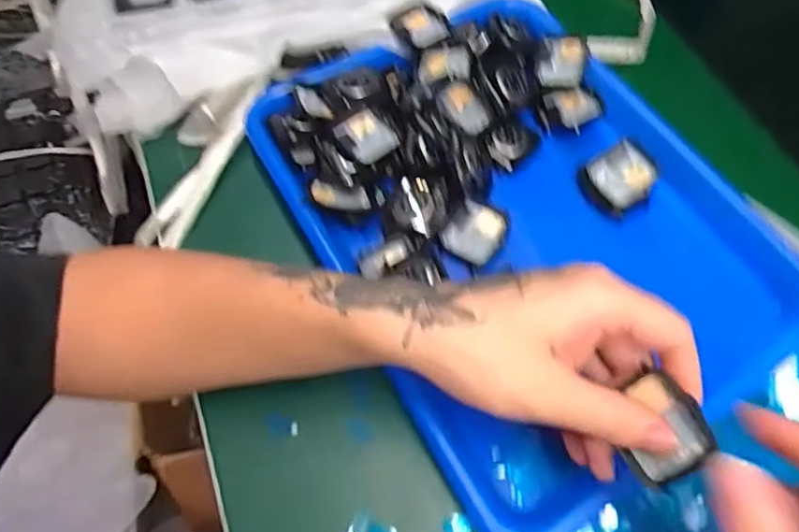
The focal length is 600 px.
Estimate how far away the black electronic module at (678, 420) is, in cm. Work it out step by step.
Endpoints: (658, 370), (658, 486)
True span ≈ 5.0 cm
Apparent span = 486 - 370 = 116 px
Depth = focal length · true span / apparent span = 600 · 5.0 / 116 = 25.9 cm
